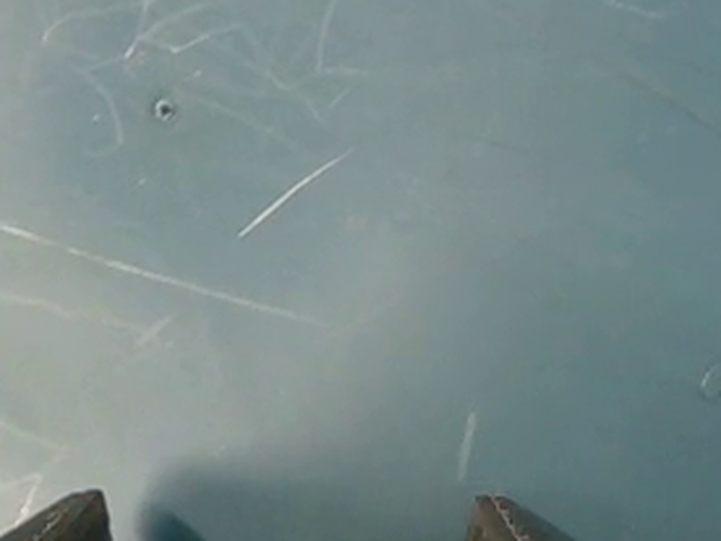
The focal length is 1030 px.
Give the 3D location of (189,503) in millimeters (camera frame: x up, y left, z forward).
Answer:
(-36, 27, 157)

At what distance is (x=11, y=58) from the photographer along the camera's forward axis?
0.167 meters

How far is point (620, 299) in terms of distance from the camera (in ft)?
0.496

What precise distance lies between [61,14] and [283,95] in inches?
1.53

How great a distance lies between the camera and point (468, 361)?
153mm

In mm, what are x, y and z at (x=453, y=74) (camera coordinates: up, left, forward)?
(29, -14, 157)

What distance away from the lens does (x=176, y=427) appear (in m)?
0.158

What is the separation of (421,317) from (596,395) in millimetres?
28

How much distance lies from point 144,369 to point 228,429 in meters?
0.016

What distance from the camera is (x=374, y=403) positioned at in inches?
6.08

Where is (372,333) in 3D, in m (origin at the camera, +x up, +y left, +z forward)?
(-0.010, -0.002, 0.156)

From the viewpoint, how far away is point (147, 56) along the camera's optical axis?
0.539ft

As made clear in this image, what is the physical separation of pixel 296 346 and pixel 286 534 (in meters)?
0.029

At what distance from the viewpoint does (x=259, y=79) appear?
16.1 centimetres

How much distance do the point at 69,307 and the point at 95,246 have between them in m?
0.010

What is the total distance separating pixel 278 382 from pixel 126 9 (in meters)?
0.063

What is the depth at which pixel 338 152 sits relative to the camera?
0.159m

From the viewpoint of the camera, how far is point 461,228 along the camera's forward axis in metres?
0.155
